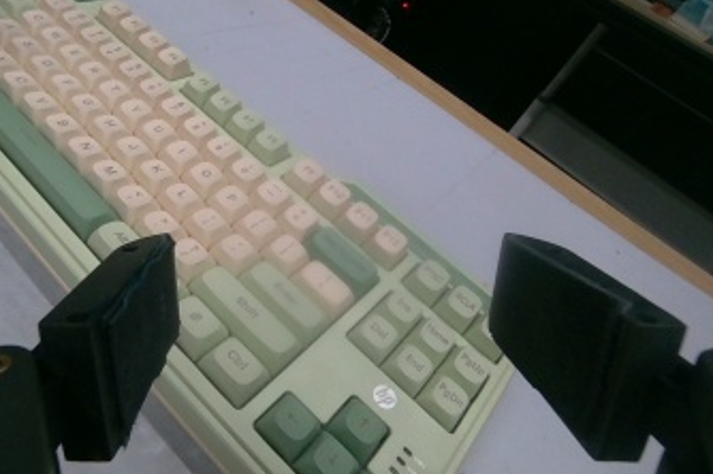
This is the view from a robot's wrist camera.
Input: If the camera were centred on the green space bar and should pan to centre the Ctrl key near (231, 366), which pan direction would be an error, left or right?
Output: Left
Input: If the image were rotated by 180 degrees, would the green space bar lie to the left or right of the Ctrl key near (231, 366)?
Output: Right
